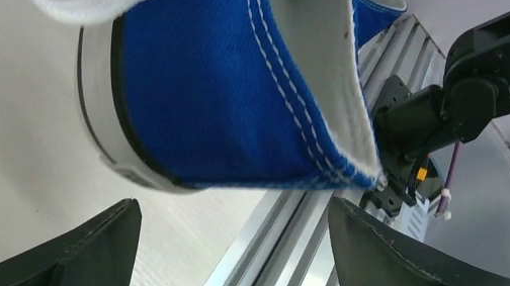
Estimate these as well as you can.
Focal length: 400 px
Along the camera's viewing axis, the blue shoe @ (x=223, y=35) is 8.4cm out.
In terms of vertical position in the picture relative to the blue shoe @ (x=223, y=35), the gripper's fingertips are further down.
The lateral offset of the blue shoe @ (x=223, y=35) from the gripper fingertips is 0.2cm left.
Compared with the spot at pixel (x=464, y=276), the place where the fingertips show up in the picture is higher.
